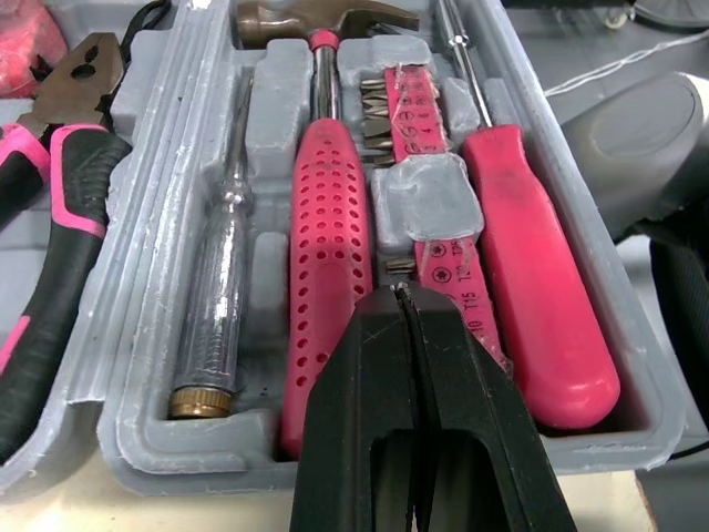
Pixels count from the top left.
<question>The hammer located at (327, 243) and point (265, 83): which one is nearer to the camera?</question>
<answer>hammer located at (327, 243)</answer>
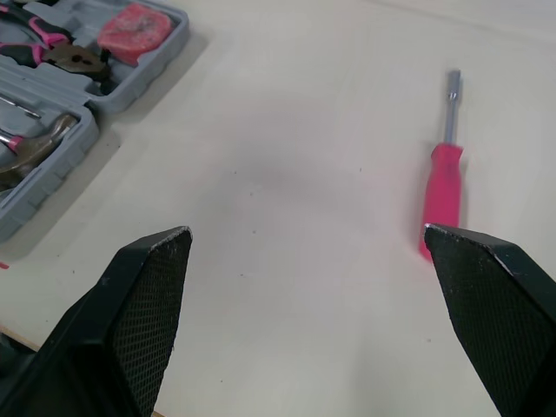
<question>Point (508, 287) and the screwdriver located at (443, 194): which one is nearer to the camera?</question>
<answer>point (508, 287)</answer>
